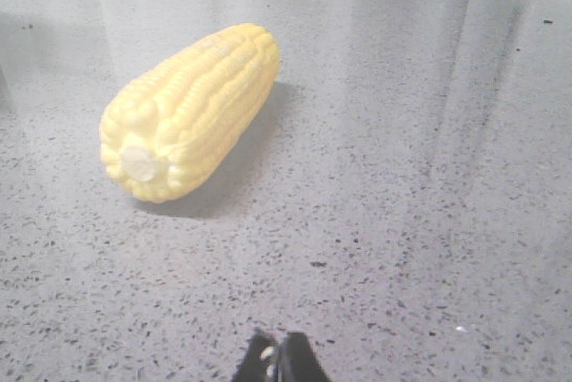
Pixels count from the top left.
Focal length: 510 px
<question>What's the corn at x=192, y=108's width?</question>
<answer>around 2.0 inches</answer>
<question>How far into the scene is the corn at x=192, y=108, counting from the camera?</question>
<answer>around 8.2 inches</answer>
